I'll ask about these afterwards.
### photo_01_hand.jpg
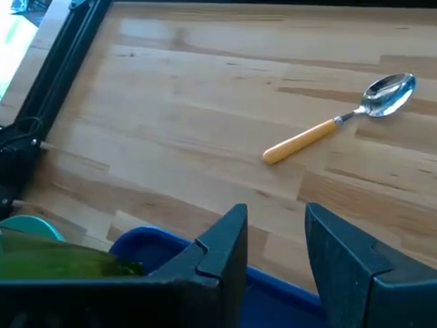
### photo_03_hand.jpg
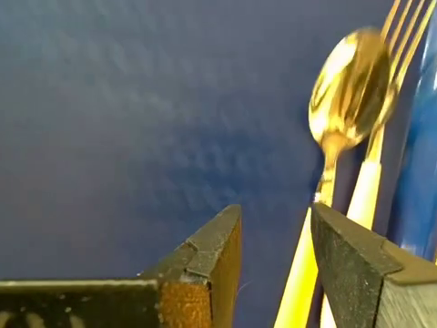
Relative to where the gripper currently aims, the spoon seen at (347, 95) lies 4.1 cm to the right and 3.4 cm up.
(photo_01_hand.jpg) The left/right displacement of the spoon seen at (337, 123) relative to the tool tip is 9.3 cm to the right.
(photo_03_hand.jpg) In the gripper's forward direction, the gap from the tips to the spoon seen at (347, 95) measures 6.6 cm.
